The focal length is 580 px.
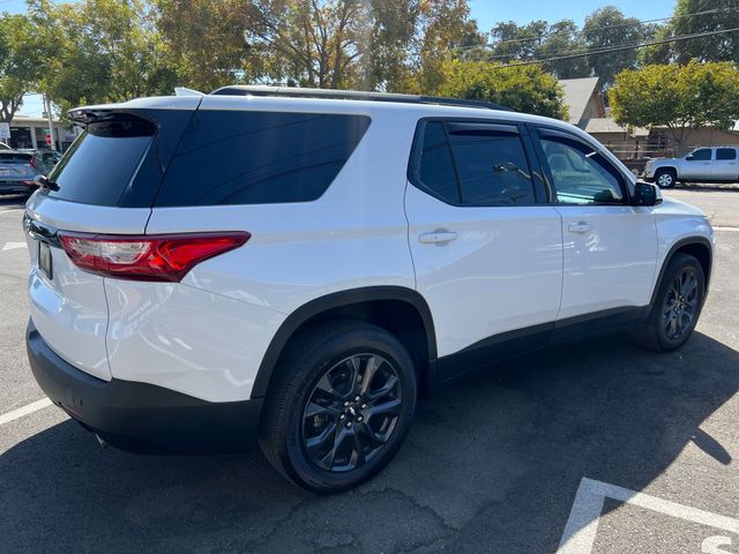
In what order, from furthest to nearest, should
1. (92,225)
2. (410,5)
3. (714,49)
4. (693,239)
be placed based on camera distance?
(714,49)
(410,5)
(693,239)
(92,225)

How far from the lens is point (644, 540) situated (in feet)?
8.41

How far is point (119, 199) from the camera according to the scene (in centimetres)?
230

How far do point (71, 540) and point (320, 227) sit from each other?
1.73 metres

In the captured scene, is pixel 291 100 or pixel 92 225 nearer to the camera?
pixel 92 225

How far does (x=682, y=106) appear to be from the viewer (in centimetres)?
2725

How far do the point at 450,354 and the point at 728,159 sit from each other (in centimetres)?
2478

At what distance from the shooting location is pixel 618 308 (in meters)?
4.18

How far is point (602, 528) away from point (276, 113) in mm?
2379

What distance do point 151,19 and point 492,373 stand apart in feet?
66.7

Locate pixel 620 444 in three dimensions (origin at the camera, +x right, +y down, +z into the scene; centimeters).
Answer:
(144, 96, 335)

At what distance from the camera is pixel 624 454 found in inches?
128

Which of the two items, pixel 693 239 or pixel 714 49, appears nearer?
pixel 693 239

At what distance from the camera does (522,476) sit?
3055 millimetres

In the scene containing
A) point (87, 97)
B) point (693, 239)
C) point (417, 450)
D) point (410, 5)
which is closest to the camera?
point (417, 450)

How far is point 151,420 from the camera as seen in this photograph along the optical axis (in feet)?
7.72

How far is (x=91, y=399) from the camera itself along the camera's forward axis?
236 centimetres

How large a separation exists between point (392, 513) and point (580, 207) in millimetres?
2248

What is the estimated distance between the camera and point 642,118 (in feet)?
93.9

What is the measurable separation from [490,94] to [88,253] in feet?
103

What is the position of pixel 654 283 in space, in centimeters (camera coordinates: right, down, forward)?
(214, 5, 440)

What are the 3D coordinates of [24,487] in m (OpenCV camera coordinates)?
(-1.72, 1.05, 2.91)

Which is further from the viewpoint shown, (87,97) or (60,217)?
(87,97)
